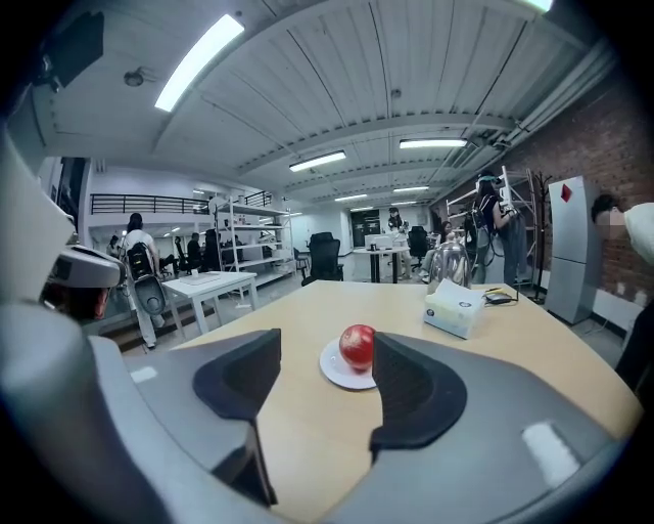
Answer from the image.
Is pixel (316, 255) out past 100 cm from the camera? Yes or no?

Yes.

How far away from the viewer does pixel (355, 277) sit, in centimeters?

The depth is 346.0 cm.

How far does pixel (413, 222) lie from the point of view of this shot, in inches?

It's roughly 189.0 in from the lens.

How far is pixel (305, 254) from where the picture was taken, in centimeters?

Close to 574.4 cm.

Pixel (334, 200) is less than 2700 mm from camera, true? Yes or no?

No.

